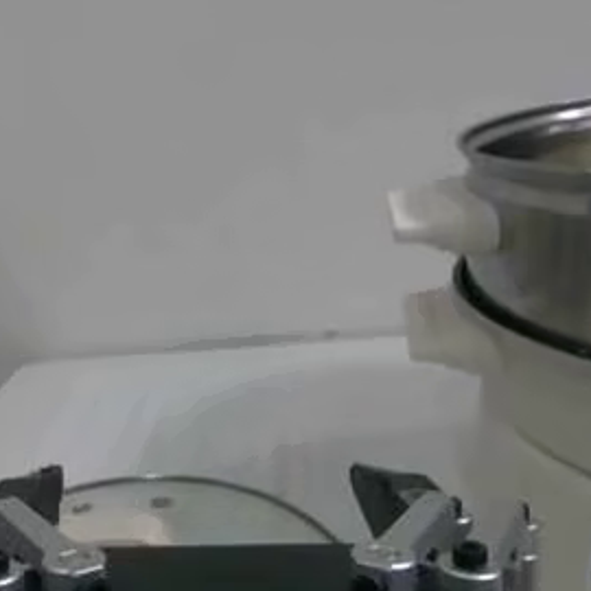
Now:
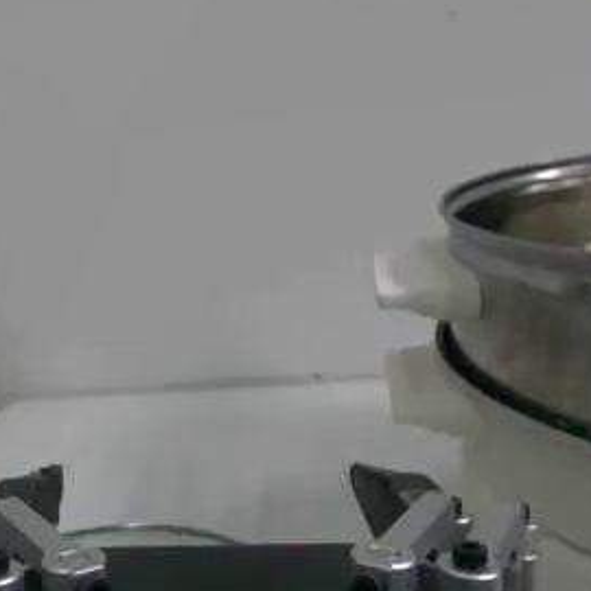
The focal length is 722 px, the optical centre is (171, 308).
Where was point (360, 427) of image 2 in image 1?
[376, 381]
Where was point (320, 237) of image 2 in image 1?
[334, 192]
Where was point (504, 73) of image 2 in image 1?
[522, 19]
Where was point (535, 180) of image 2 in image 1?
[557, 120]
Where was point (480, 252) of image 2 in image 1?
[499, 182]
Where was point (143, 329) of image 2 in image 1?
[156, 288]
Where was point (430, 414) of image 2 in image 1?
[447, 352]
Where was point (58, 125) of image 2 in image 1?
[68, 83]
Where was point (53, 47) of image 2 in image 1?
[62, 2]
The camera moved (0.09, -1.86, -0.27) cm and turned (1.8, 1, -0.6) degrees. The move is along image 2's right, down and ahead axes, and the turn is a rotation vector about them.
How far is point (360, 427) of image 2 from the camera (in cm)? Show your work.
In image 1: (376, 381)
Lens distortion: small
Without the rotation = (376, 381) rotated by (-1.8, -1, 0.6) degrees = (362, 406)
Shift in y = 406 - 427 = -21 px
Pixels from centre = 406 - 308 = 98 px
Depth = (focal length * move down - pixels from centre * move ahead) / shift = (722 * (-1.86) - 98 * (-0.27)) / (-21) = (-1342.92 - (-26.46)) / (-21) = -1316.46 / (-21) = 62.7 cm
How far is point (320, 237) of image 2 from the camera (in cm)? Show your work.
In image 1: (334, 192)
Lens distortion: small
Without the rotation = (334, 192) rotated by (-1.8, -1, 0.6) degrees = (321, 217)
Shift in y = 217 - 237 = -20 px
Pixels from centre = 217 - 308 = -91 px
Depth = (focal length * move down - pixels from centre * move ahead) / shift = (722 * (-1.86) - (-91) * (-0.27)) / (-20) = (-1342.92 - 24.57) / (-20) = -1367.49 / (-20) = 68.4 cm
